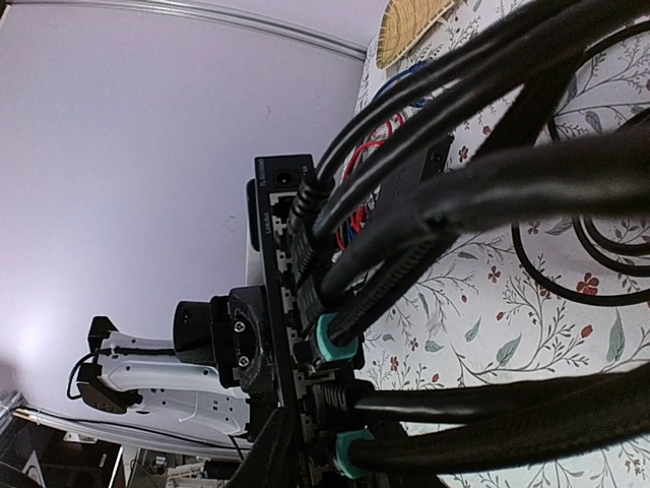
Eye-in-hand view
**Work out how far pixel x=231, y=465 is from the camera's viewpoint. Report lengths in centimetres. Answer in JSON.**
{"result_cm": 78.8}

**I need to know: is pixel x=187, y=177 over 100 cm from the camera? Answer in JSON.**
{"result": false}

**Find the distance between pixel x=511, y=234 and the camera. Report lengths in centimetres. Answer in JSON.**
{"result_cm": 25.6}

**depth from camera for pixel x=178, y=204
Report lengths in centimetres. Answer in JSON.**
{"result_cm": 67.9}

